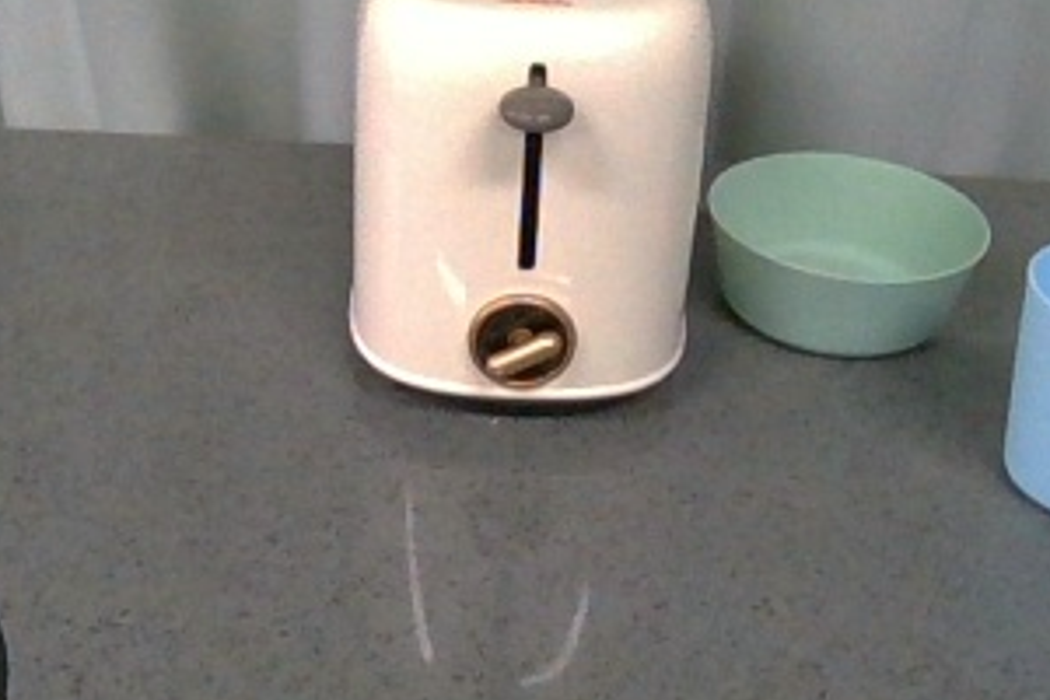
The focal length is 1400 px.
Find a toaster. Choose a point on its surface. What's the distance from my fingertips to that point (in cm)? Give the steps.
Where the fingertips would meet: at (544, 639), depth ≈ 10.2 cm
Toaster: at (530, 99), depth ≈ 46.0 cm
Forward = object depth − fingertip depth = 46.0 − 10.2 = 35.8 cm
Right of the fingertips ≈ 2.7 cm
Down from the fingertips ≈ -10.2 cm
Total distance = √(forward² + right² + down²) = √(35.8² + 2.7² + (-10.2)²) = 37.3 cm
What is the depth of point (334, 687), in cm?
42.8
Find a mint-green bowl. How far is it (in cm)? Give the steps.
Position in the image: (831, 236)
Edge pixels: (719, 253), (981, 253)
Size in the image = 981 − 719 = 262 px
True size ≈ 11.5 cm
Distance = focal length × true size / size in the image = 1400 × 11.5 / 262 = 61.5 cm
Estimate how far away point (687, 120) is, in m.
0.49
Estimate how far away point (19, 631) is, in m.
0.45
